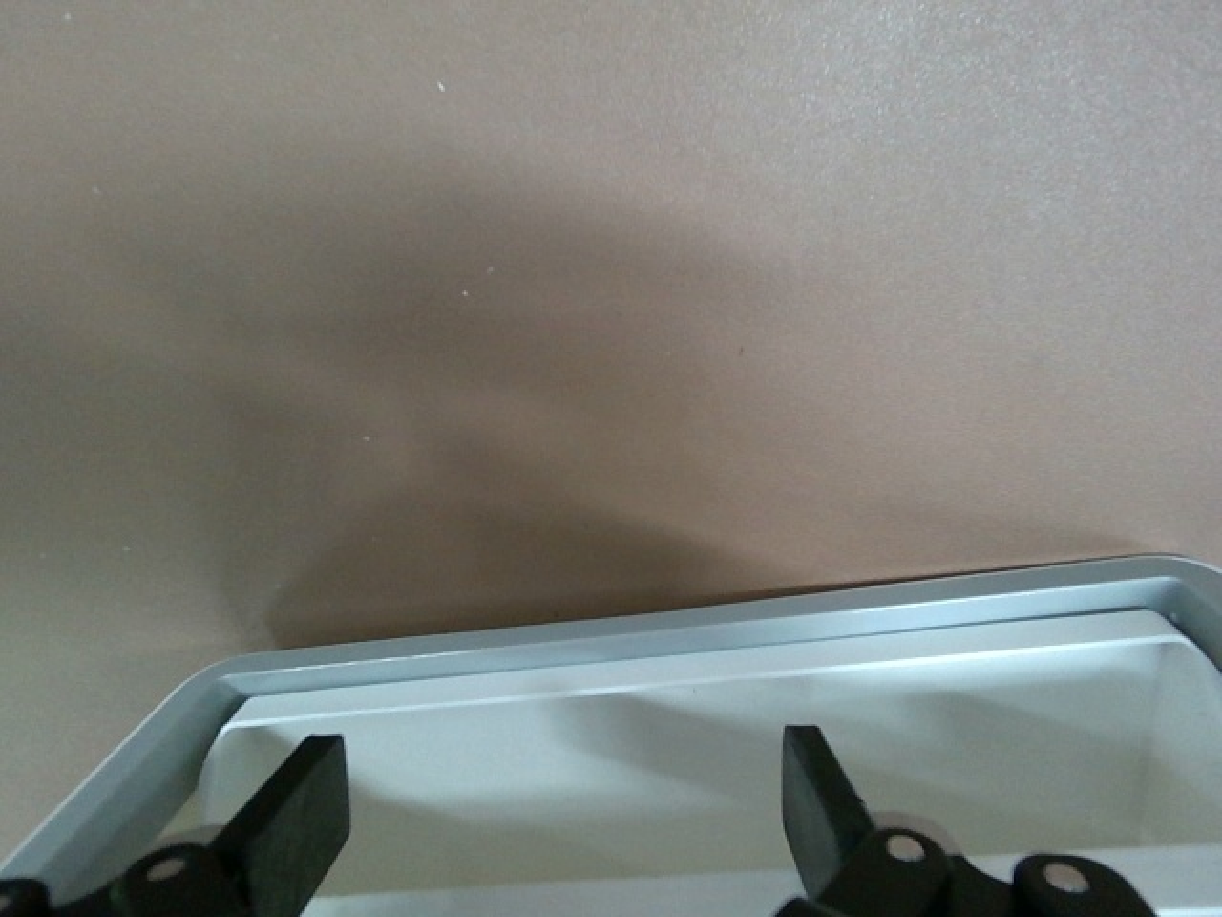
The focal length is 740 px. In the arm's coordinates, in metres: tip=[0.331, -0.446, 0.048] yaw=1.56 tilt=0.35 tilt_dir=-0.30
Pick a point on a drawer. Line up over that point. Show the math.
Drawer: at (669, 640)
Spot straight below the gripper: (593, 634)
Gap right in the image ≈ 0.020 m
Gap up in the image ≈ -0.001 m
Image right, in the arm's axes = (cos(yaw), sin(yaw)) = (cos(1.56), sin(1.56)) = (0.011, 1.000)
Image up, in the arm's axes = (-sin(yaw), cos(yaw)) = (-1.000, 0.011)
Move = gap right × image right + gap up × image up = 0.020 × (0.011, 1.000) + (-0.001) × (-1.000, 0.011) = (0.001, 0.020) m
New position = tip + move = (0.331, -0.446) + (0.001, 0.020) = (0.332, -0.426) m
Length of the move = √(0.001² + 0.020²) = 0.02002 m
Lined up before moving (within 0.02 m)? 0.02002 ≥ 0.02, so no
